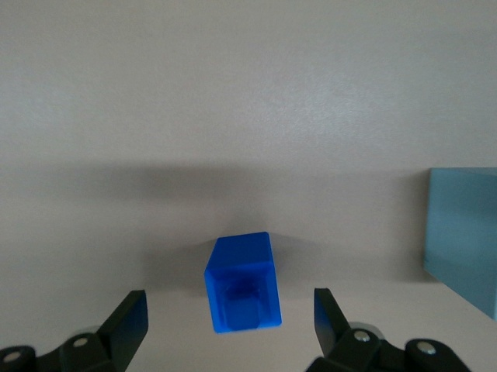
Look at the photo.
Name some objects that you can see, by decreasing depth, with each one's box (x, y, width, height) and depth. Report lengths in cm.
- blue block: [425, 168, 72, 152], 20.7 cm
- blue block: [204, 232, 78, 101], 18.4 cm

